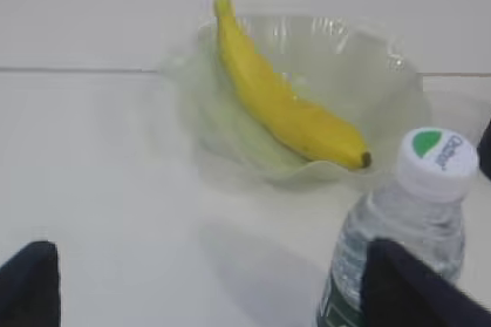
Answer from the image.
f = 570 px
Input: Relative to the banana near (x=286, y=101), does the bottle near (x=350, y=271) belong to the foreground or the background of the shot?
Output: the foreground
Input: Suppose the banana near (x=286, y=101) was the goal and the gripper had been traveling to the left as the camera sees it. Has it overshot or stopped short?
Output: overshot
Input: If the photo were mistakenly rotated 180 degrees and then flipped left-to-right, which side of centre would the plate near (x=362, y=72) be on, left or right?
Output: right
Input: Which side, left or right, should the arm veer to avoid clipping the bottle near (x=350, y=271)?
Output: left
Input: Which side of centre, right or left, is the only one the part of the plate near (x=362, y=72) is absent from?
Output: left
